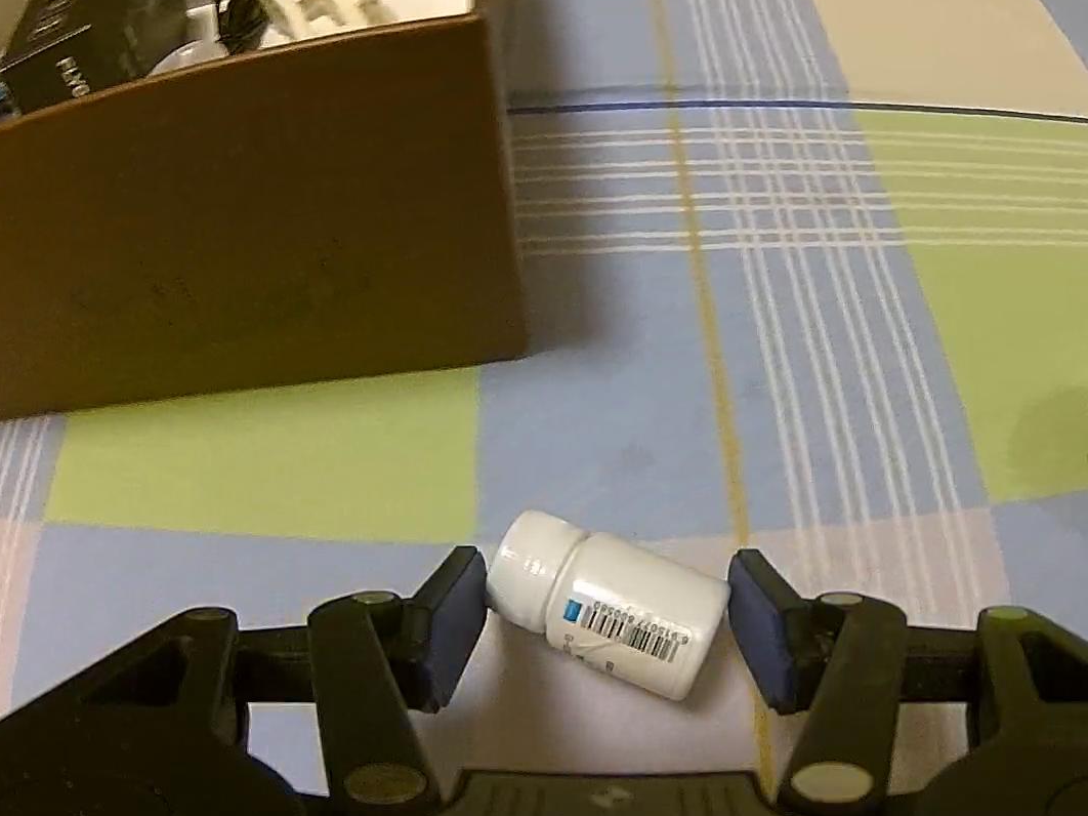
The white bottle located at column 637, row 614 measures 25mm across.
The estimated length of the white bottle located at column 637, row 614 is 45mm.
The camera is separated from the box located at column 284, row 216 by 160mm.
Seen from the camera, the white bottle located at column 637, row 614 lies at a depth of 139mm.
